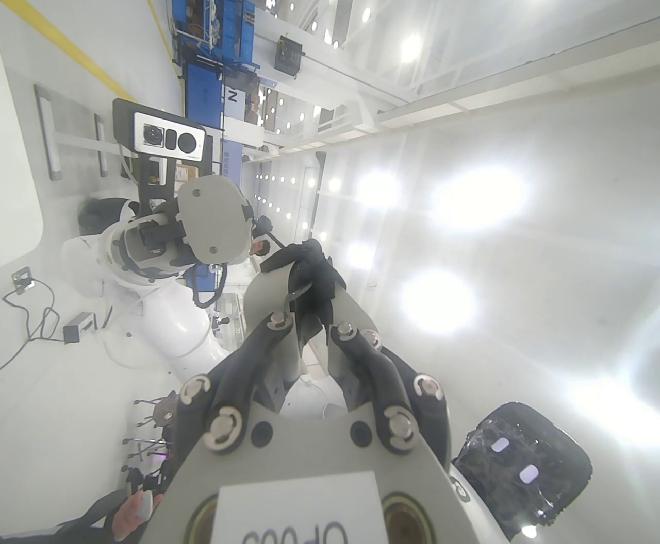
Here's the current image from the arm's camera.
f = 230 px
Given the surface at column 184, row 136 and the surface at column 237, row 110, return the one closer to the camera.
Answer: surface at column 184, row 136
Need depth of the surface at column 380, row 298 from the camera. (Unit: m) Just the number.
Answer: 4.94
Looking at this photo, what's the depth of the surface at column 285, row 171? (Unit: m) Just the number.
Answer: 6.91
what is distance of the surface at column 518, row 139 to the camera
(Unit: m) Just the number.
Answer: 3.07
